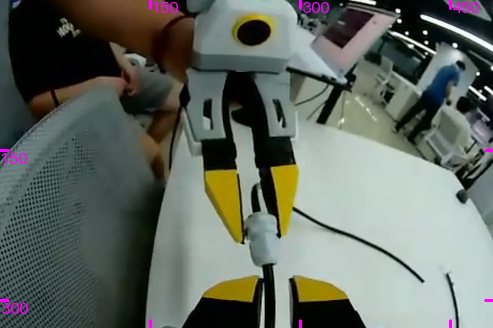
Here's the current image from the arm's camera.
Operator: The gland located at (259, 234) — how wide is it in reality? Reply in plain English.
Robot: Edge to edge, the gland located at (259, 234) spans 0.018 meters.
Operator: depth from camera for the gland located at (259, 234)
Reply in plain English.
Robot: The camera sees the gland located at (259, 234) at a depth of 0.129 meters.
